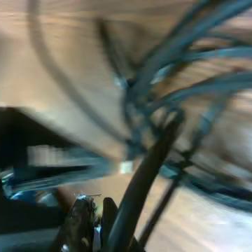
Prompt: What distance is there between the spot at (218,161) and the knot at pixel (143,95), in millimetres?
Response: 75 millimetres

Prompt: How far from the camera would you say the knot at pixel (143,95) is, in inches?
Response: 7.4 inches or so.

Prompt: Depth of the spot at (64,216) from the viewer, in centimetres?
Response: Somewhere near 10.5 centimetres.

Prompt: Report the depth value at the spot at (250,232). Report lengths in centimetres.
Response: Depth: 15.5 centimetres.

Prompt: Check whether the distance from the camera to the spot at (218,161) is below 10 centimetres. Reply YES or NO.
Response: NO

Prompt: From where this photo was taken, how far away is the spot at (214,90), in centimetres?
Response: Roughly 14.1 centimetres.

